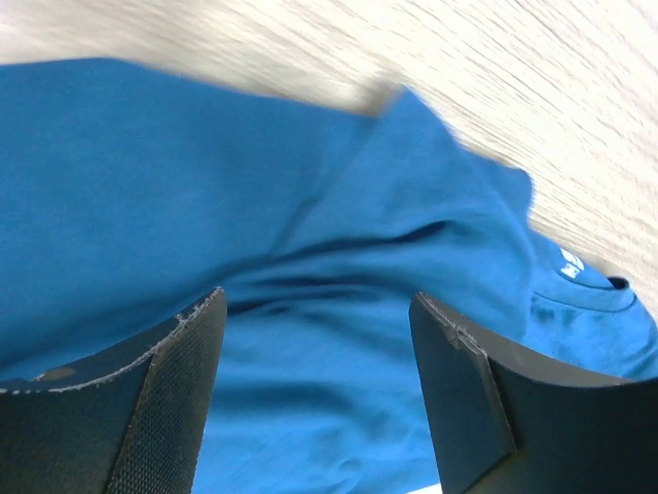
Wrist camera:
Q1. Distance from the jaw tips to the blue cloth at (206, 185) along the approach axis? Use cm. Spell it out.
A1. Five centimetres.

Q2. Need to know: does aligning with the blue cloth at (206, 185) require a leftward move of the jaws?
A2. Yes.

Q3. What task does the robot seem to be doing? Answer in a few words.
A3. Picking up or folding a garment

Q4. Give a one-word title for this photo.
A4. Fabric

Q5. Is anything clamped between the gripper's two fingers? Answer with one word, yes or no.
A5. No

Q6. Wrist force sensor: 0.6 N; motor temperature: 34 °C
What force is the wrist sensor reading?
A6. The wrist force sensor reads 0.6 N.

